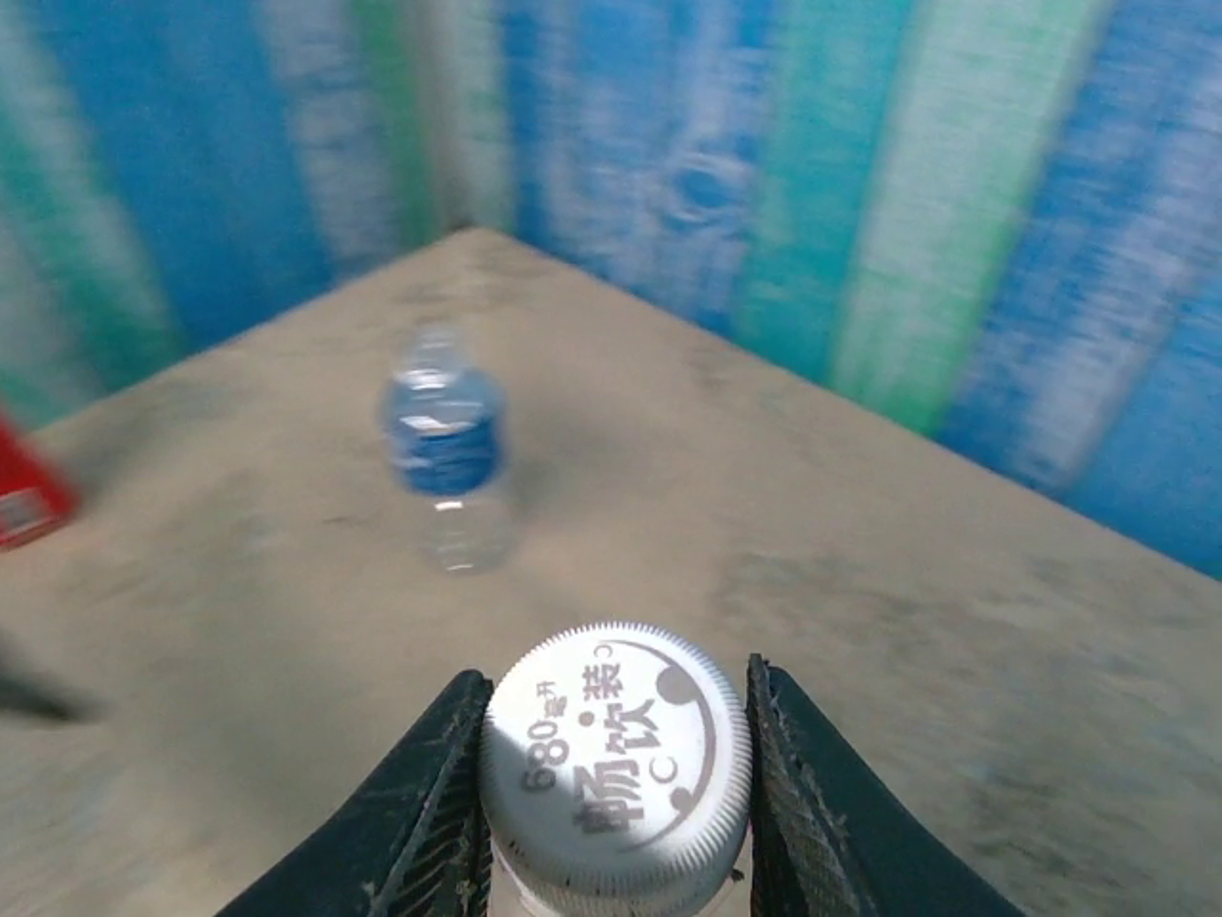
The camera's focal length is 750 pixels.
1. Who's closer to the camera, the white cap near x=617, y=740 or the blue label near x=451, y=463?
white cap
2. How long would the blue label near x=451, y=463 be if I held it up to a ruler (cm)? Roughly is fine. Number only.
6
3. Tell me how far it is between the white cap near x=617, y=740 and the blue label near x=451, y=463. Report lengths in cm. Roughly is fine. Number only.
34
